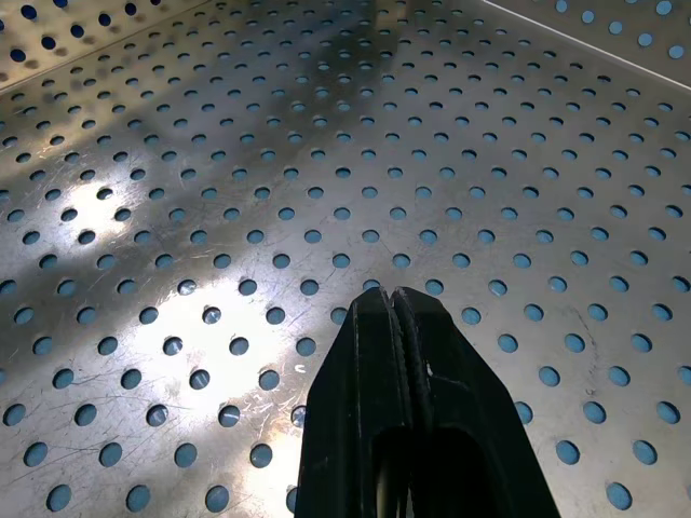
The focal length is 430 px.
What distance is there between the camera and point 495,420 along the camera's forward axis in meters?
0.063

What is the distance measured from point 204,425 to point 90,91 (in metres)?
0.178

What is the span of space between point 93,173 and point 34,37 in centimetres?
9.1

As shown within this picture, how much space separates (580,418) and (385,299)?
0.074 metres

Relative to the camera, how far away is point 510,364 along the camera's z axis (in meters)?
0.137

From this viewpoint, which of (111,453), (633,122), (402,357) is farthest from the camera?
(633,122)

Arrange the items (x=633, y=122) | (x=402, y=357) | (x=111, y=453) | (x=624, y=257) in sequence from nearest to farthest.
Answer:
(x=402, y=357), (x=111, y=453), (x=624, y=257), (x=633, y=122)

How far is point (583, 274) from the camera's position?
6.03 inches

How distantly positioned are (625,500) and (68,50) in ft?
0.996

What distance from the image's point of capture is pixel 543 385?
13.4cm

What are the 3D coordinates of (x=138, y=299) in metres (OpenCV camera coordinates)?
(-0.071, 0.014, 0.150)

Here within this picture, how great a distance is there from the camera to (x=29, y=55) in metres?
0.212

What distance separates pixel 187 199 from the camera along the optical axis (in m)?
0.173

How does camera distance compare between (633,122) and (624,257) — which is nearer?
(624,257)

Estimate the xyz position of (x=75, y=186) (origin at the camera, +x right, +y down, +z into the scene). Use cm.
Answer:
(-11.1, -3.2, 17.7)

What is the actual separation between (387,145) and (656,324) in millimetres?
121

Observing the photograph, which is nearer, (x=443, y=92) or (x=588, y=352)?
(x=588, y=352)

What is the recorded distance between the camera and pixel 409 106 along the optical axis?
0.199 meters

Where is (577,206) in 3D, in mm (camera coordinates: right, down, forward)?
(95, -22, 168)

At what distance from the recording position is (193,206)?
171 millimetres

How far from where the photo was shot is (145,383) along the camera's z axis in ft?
0.438

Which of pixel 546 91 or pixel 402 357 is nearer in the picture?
pixel 402 357

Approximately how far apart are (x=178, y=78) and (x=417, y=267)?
0.156 meters
